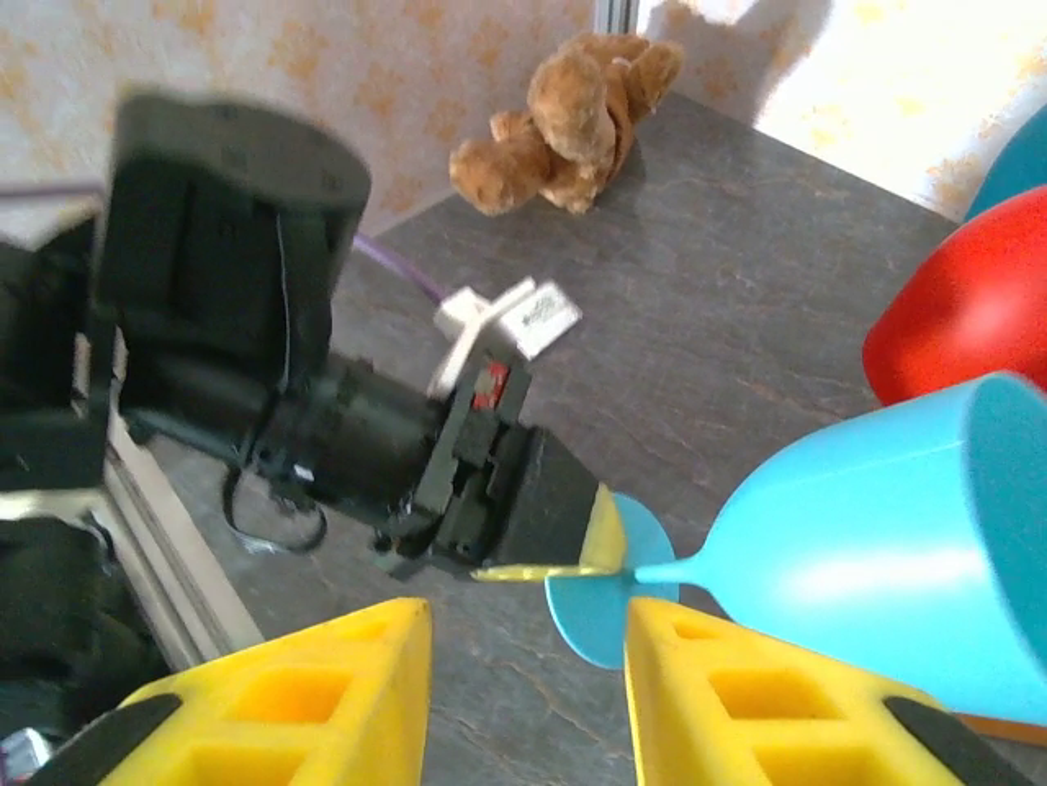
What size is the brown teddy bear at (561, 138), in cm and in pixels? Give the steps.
Physical size ~ 23.3 cm
Opposite edges: (487, 214), (658, 42)
Size in pixels = sqrt((658 - 487)**2 + (214 - 42)**2) = 243 px
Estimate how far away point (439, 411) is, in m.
0.247
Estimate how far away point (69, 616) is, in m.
0.298
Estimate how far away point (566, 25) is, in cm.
75.5
